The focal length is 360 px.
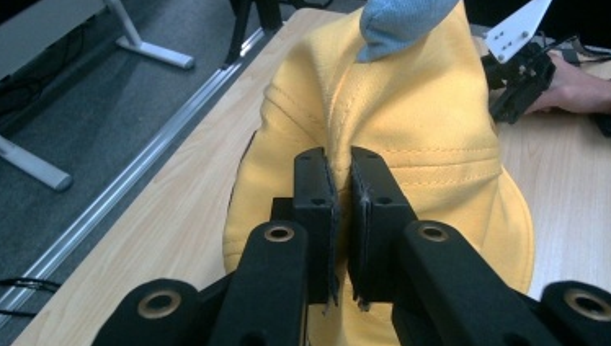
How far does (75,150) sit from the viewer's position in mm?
1395

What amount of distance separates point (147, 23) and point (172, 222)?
1794 millimetres

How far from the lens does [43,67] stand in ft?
5.727

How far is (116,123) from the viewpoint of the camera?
1.460 metres

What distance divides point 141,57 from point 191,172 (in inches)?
57.52

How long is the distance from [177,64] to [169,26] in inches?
15.14

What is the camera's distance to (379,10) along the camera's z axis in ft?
0.335

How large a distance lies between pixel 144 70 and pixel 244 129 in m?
1.336

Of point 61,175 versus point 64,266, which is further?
point 61,175

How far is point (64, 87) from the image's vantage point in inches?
64.35

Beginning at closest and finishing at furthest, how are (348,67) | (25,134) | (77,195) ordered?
(348,67)
(77,195)
(25,134)

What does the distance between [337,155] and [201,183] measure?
0.425m

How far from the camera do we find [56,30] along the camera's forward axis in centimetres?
144.1

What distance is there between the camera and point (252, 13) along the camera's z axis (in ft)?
5.928

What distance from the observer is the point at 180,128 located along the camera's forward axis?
140.8 cm

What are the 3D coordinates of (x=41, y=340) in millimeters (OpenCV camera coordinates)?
(-298, 189, 398)

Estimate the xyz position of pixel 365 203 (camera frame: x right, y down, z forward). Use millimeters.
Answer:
(14, 7, 82)

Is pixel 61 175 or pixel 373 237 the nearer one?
pixel 373 237

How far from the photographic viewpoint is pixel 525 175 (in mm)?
452

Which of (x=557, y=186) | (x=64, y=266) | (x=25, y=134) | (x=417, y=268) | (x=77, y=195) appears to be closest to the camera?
(x=417, y=268)

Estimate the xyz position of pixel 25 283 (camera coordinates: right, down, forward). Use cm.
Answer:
(-86.6, 34.1, 108.5)

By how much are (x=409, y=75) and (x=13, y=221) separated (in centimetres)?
154.1

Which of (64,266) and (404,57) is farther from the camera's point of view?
(64,266)
